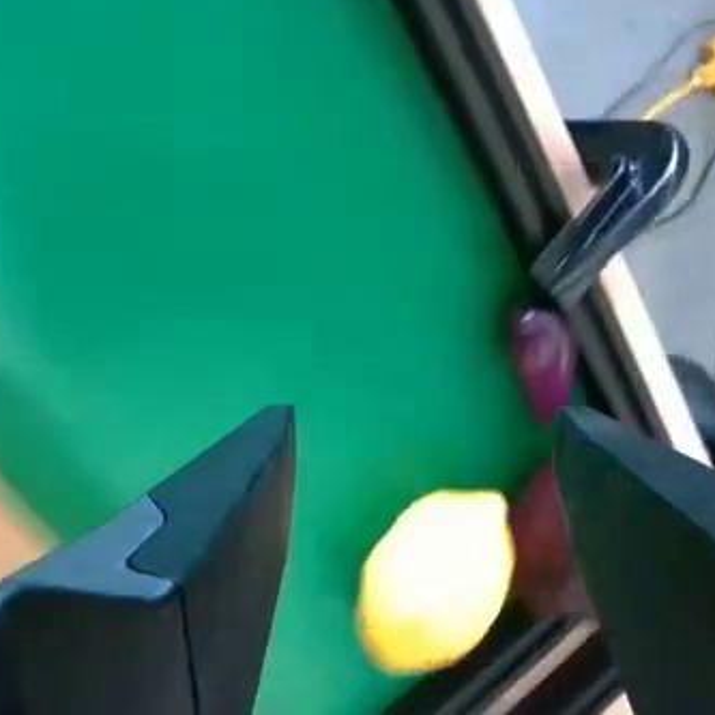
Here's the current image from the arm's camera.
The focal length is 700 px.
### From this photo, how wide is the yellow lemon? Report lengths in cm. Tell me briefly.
The yellow lemon: about 5.5 cm.

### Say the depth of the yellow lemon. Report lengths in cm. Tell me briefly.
25.6 cm.

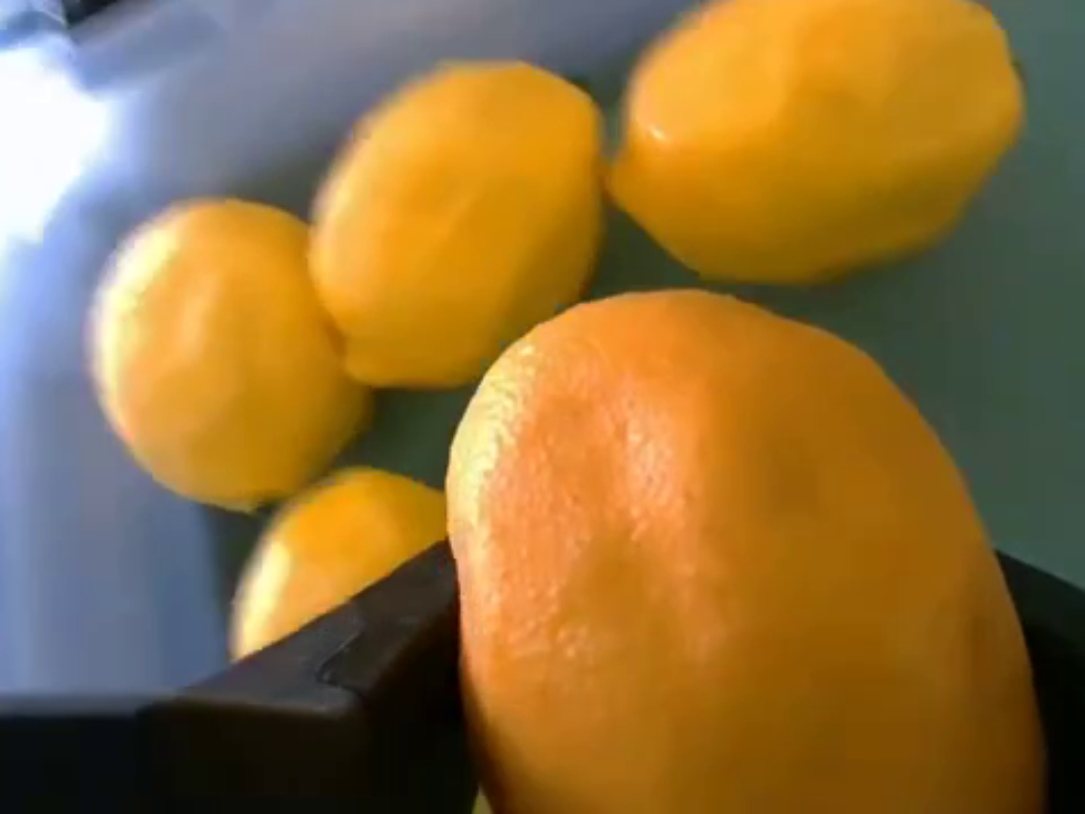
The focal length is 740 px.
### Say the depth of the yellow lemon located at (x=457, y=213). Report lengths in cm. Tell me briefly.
13.5 cm.

